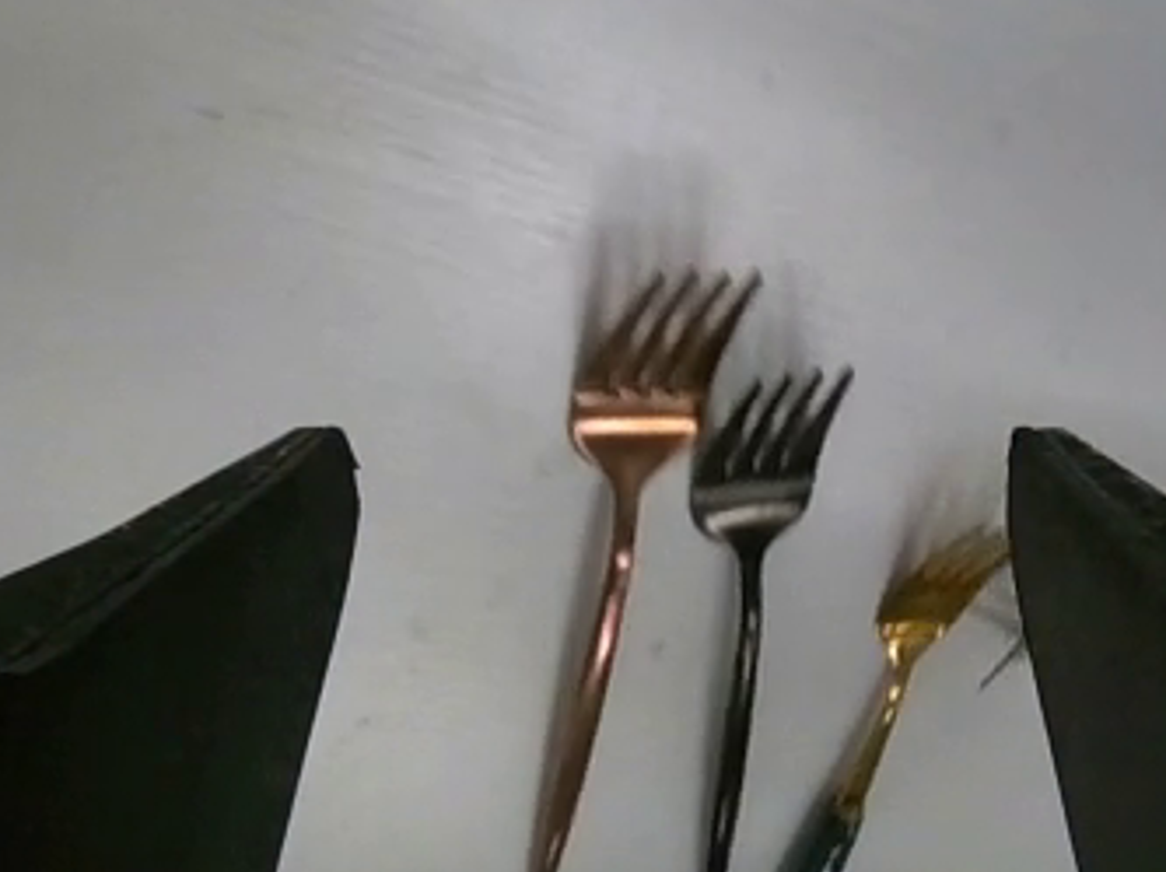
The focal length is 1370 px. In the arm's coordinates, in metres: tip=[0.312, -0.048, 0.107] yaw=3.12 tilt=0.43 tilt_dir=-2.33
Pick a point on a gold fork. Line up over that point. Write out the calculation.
Gold fork: pixel (929, 600)
Where the gripper would land: (521, 108)
Gap right in the image ≈ 0.086 m
Gap up in the image ≈ -0.141 m
Image right, in the arm's axes = (cos(yaw), sin(yaw)) = (cos(3.12), sin(3.12)) = (-1.000, 0.022)
Image up, in the arm's axes = (-sin(yaw), cos(yaw)) = (-0.022, -1.000)
Move = gap right · image right + gap up · image up = 0.086 · (-1.000, 0.022) + (-0.141) · (-0.022, -1.000) = (-0.083, 0.143) m
Goal = tip + move = (0.312, -0.048) + (-0.083, 0.143) = (0.229, 0.095) m
Distance to move = √((-0.083)² + 0.143²) = 0.165 m
Lined up before moving (within 0.02 m)? 0.165 ≥ 0.02, so no
